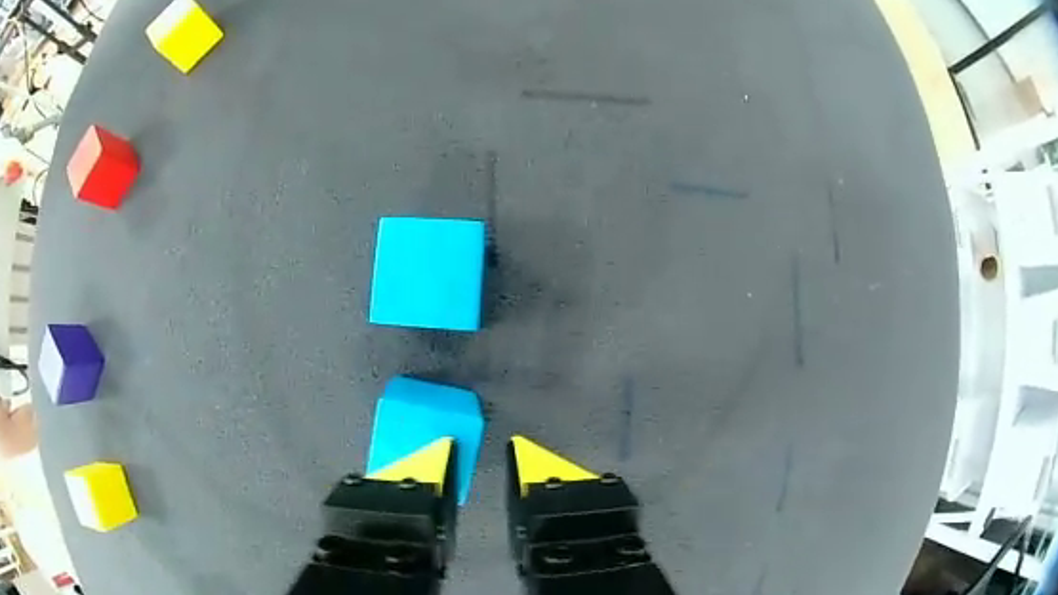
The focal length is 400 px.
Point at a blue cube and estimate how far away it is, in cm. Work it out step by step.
Pixel: (427, 285)
Endpoints: (423, 326), (432, 220)
Span in the image = √((432 - 423)² + (326 - 220)²) = 106 px
Physical span ≈ 2.9 cm
Depth = focal length × physical span / span in the image = 400 × 2.9 / 106 = 10.9 cm
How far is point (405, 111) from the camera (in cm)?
14.1
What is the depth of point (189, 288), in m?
0.14
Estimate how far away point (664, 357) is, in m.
0.14
